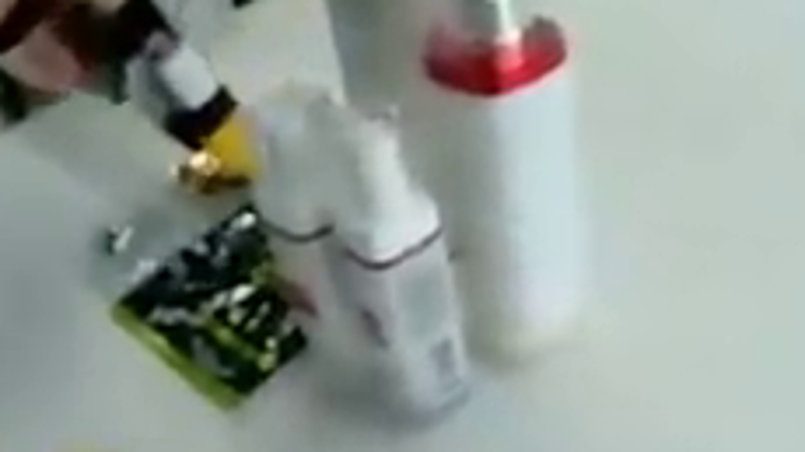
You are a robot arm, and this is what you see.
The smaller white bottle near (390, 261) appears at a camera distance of 8.5 in.
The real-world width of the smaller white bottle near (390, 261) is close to 1.4 in.
